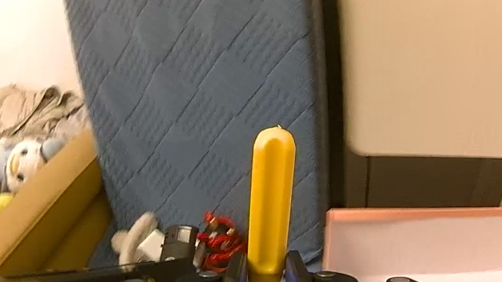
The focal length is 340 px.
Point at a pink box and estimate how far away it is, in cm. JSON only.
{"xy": [464, 247], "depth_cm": 37.1}
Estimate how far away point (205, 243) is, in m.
0.43
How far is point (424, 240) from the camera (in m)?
0.38
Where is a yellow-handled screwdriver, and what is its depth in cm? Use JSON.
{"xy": [270, 215], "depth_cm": 11.1}
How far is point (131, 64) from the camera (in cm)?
41.0
